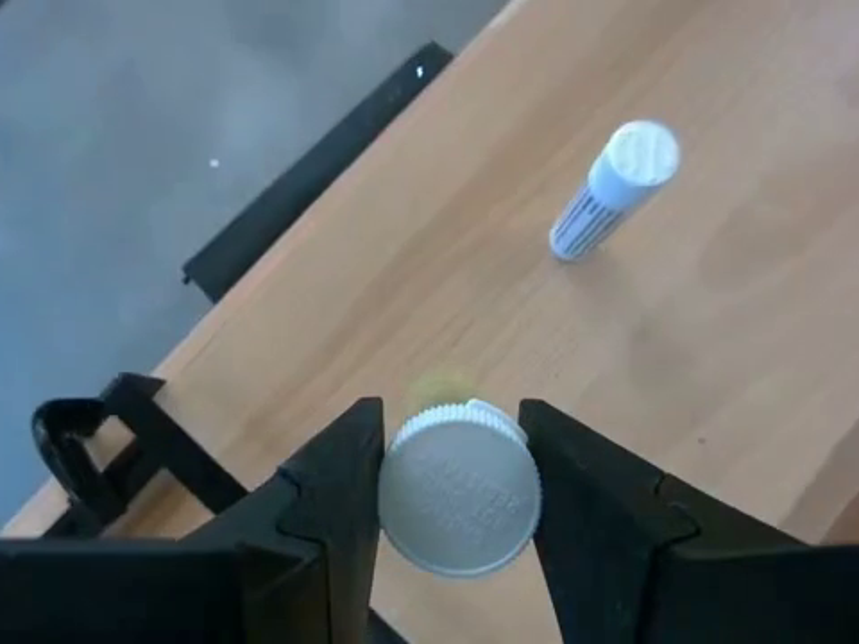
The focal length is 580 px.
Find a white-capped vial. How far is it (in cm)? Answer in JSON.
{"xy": [637, 163], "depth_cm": 14.6}
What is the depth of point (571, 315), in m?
0.21
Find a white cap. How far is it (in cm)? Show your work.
Location: (459, 494)
Endpoints: (442, 407), (474, 576)
Size in the image = sqrt((474 - 442)^2 + (576 - 407)^2) = 172 px
True size: about 2.6 cm
Distance = focal length * true size / size in the image = 580 * 2.6 / 172 = 8.8 cm
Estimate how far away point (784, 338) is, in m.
0.21
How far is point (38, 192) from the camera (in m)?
1.27
